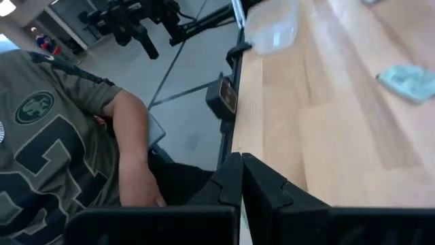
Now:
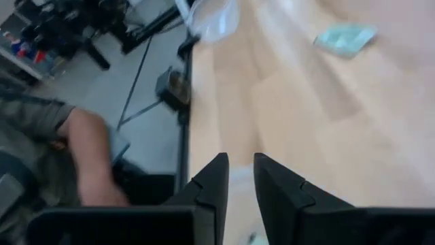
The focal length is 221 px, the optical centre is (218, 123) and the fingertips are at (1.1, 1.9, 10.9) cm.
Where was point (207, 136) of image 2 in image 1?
[250, 149]
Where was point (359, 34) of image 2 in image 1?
[428, 84]
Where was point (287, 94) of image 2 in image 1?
[338, 127]
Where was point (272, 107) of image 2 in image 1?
[320, 137]
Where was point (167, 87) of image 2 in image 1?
[219, 95]
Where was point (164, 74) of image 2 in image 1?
[216, 82]
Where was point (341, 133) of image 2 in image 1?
[392, 182]
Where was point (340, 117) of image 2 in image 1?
[393, 165]
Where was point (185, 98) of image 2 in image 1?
[233, 108]
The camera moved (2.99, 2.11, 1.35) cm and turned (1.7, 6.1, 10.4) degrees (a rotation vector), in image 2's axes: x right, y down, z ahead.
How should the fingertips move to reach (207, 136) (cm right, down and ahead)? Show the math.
Same point in image 1: (250, 149)
Lens distortion: small
With the camera's turn undone = (250, 149) rotated by (-1.7, -6.1, -10.4) degrees = (231, 151)
Disparity in x = 231 - 207 = 24 px
Pixels from centre = 231 - 218 = 13 px
Depth = (focal length × move right - pixels from centre × move ahead) / disparity = (221 × 2.99 - 13 × 1.35) / 24 = (660.79 - 17.55) / 24 = 643.24 / 24 = 26.8 cm
Right of the camera = (x - centre x) × depth / focal length = (207 - 218) × 26.8 / 221 = -1.3 cm
Down from the camera = (y - centre y) × depth / focal length = (136 - 123) × 26.8 / 221 = 1.6 cm
Offset = (right, down, depth) - fingertips = (-1.3, 1.6, 26.8) - (1.1, 1.9, 10.9) = (-2.4, -0.3, 15.9) cm
If I closed now, would that point be between the fingertips? no
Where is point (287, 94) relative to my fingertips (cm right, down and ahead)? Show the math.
Same point in image 1: (338, 127)
Lens distortion: small
With the camera's turn undone = (338, 127) rotated by (-1.7, -6.1, -10.4) degrees = (309, 115)
Disparity in x = 309 - 287 = 22 px
Pixels from centre = 309 - 218 = 91 px
Depth = (focal length × move right - pixels from centre × move ahead) / disparity = (221 × 2.99 - 91 × 1.35) / 22 = (660.79 - 122.85) / 22 = 537.94 / 22 = 24.5 cm
Right of the camera = (x - centre x) × depth / focal length = (287 - 218) × 24.5 / 221 = 7.6 cm
Down from the camera = (y - centre y) × depth / focal length = (94 - 123) × 24.5 / 221 = -3.2 cm
Offset = (right, down, depth) - fingertips = (7.6, -3.2, 24.5) - (1.1, 1.9, 10.9) = (6.5, -5.1, 13.6) cm
If I closed now, would that point be between the fingertips? no
